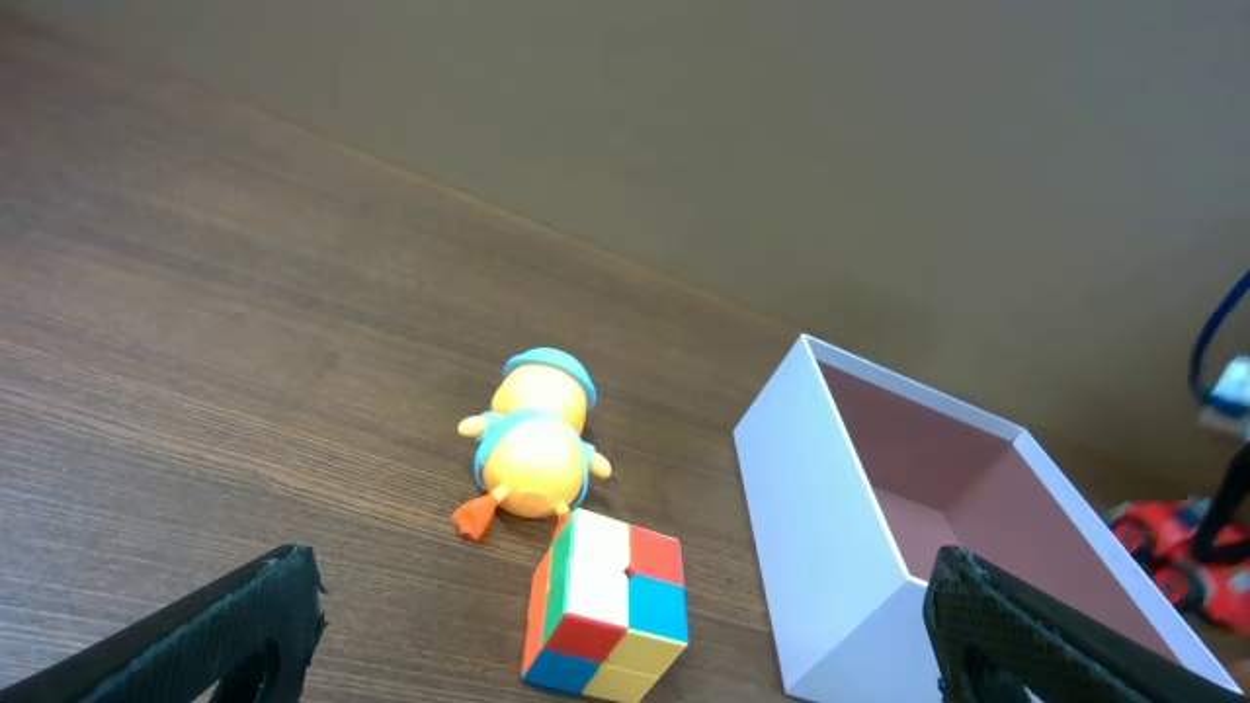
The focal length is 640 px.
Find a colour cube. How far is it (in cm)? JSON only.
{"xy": [606, 631], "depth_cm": 22.6}
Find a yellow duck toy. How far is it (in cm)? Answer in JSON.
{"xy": [536, 461], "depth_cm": 29.0}
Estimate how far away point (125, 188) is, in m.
0.382
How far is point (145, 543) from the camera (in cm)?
22.6
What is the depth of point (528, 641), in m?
0.251
